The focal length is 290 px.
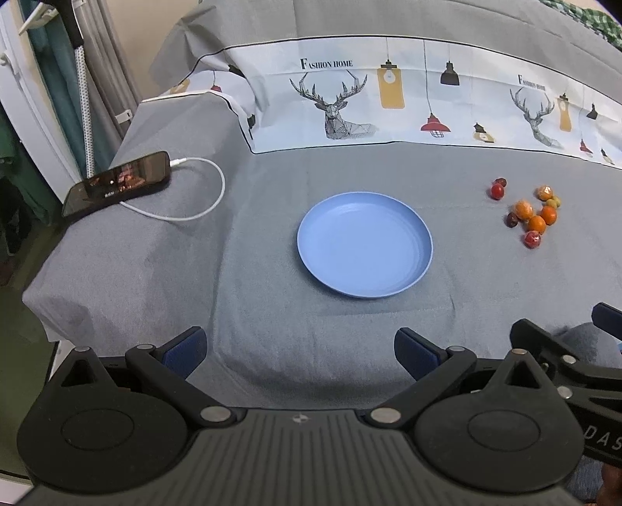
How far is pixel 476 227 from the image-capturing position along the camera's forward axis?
0.44 meters

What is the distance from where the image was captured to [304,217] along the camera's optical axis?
48.6cm

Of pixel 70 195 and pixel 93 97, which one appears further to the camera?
pixel 93 97

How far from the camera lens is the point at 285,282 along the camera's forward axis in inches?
16.25

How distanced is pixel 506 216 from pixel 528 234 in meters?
0.06

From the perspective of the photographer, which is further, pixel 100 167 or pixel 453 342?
pixel 100 167

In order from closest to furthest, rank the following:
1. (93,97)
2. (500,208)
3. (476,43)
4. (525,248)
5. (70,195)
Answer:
(70,195), (525,248), (500,208), (476,43), (93,97)

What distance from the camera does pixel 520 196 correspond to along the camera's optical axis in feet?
1.54

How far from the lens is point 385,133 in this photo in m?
0.62

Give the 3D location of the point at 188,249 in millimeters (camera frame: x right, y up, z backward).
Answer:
(-142, 12, -339)

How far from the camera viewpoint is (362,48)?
566 mm

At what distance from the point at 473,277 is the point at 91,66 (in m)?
1.01

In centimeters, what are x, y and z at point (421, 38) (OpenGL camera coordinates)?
(29.9, 55.6, -52.5)

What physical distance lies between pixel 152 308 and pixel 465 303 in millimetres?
393

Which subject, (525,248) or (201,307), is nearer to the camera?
(201,307)

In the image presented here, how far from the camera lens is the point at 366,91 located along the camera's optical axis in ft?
2.05

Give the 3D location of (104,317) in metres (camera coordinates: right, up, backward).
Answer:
(-0.193, -0.056, -0.228)

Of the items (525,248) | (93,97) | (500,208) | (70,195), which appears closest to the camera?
(70,195)

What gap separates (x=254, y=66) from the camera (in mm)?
577

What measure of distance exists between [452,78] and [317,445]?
831 mm

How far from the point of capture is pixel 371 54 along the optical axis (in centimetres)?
57.3

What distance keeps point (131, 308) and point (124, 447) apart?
0.24 metres

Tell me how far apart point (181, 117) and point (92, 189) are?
0.680 ft
